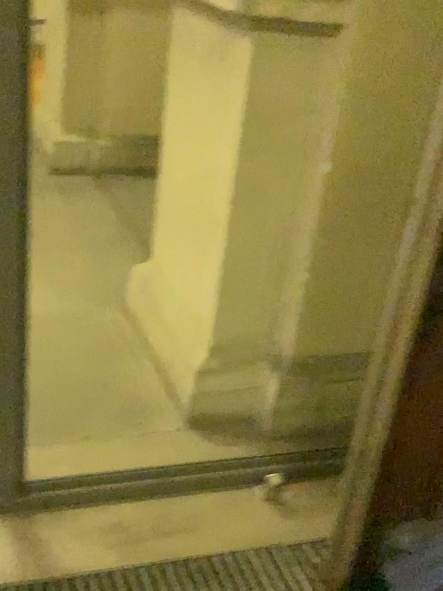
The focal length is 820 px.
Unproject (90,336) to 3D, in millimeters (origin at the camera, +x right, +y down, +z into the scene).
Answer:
(-496, 154, 3054)

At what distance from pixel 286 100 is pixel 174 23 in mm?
758

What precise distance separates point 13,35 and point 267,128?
87 centimetres

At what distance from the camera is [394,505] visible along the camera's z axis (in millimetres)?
1875

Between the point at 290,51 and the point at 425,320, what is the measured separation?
0.95 metres

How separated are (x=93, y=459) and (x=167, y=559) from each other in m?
0.45

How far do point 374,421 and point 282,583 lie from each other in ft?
1.79

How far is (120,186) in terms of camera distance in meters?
4.72

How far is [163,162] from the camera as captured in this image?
2.95 m

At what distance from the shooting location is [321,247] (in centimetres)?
245

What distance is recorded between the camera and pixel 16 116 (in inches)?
68.2

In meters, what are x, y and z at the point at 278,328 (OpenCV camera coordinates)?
(0.18, 0.11, 2.61)

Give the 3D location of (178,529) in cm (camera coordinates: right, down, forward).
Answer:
(-11, 62, 216)

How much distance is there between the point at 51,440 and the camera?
242cm

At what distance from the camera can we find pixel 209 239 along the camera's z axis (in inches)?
100

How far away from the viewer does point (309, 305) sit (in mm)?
2531

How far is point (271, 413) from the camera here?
259 cm
